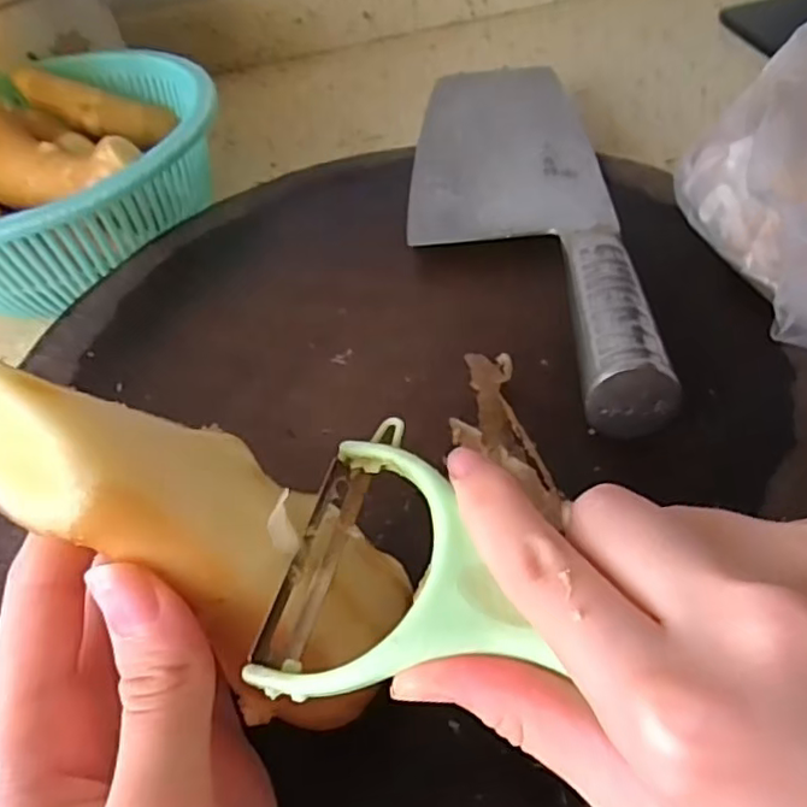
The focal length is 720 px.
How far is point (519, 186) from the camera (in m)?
0.32
